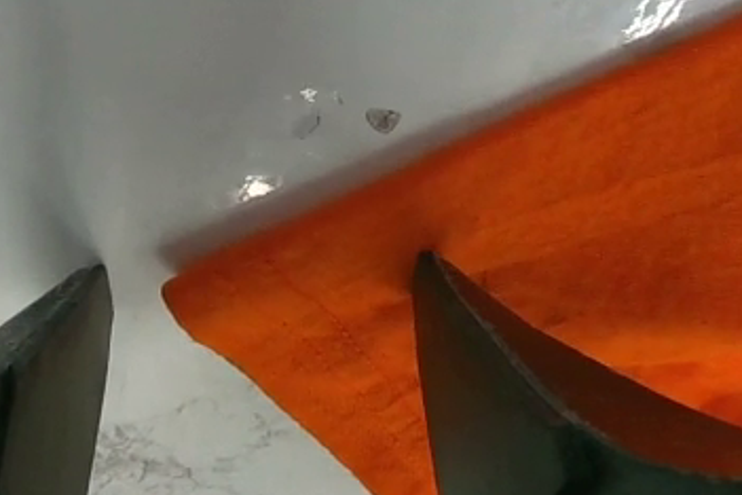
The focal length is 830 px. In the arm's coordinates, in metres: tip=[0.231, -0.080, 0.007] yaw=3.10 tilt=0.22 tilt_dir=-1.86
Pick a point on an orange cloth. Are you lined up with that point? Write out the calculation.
Orange cloth: at (711, 216)
Going straight down, the gripper lands at: (260, 282)
Gap right in the picture ≈ 0.075 m
Gap up in the picture ≈ 0.016 m
Picture right, in the arm's axes = (cos(yaw), sin(yaw)) = (cos(3.10), sin(3.10)) = (-0.999, 0.042)
Picture up, in the arm's axes = (-sin(yaw), cos(yaw)) = (-0.042, -0.999)
Move = gap right × picture right + gap up × picture up = 0.075 × (-0.999, 0.042) + 0.016 × (-0.042, -0.999) = (-0.076, -0.013) m
New position = tip + move = (0.231, -0.080) + (-0.076, -0.013) = (0.155, -0.093) m
Length of the move = √((-0.076)² + (-0.013)²) = 0.077 m
Lined up (within 0.02 m)? 0.077 ≥ 0.02, so no
